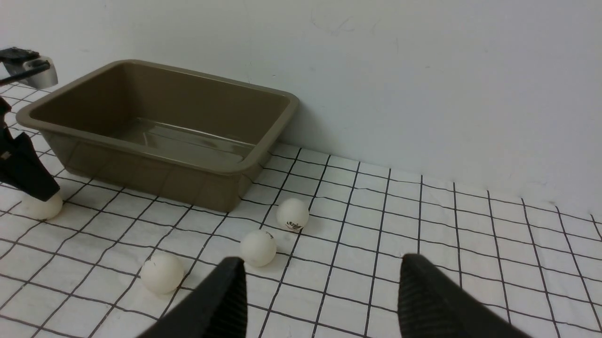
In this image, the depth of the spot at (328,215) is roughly 56.4 centimeters.
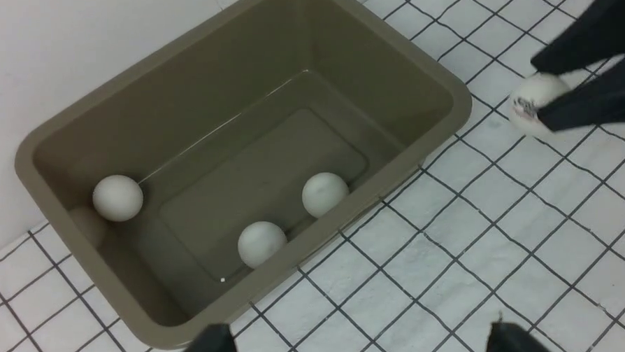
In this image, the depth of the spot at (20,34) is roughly 46.6 centimeters.
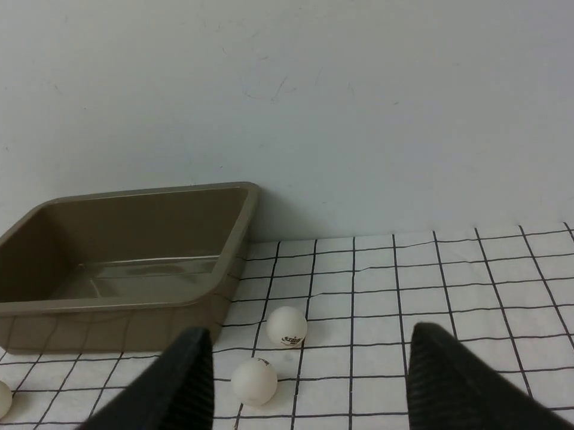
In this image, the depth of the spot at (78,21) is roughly 60.2 centimeters.
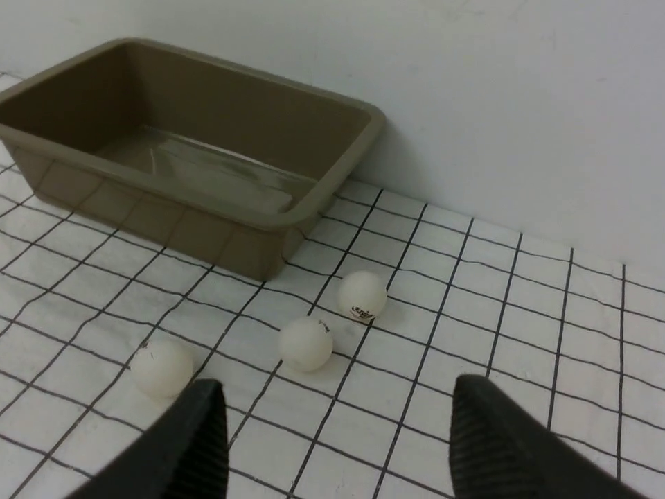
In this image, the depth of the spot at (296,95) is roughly 56.1 centimeters.
